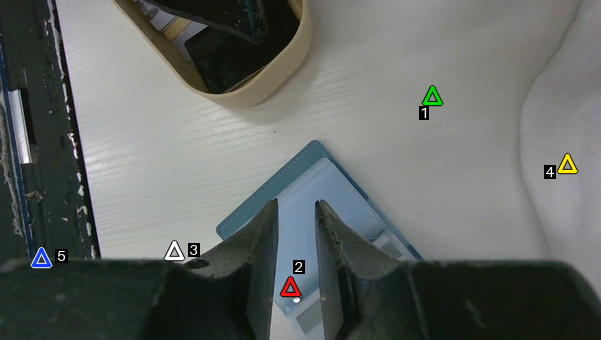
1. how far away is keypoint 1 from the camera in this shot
Approximately 21.7 centimeters.
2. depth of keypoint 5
26.7 centimeters or so.
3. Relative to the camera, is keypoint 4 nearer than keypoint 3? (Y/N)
Y
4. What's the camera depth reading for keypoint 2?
Somewhere near 21.8 centimeters.
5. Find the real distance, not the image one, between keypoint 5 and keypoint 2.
Estimated: 22.7 centimeters.
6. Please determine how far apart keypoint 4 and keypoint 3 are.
About 27.1 centimeters, straight-line.
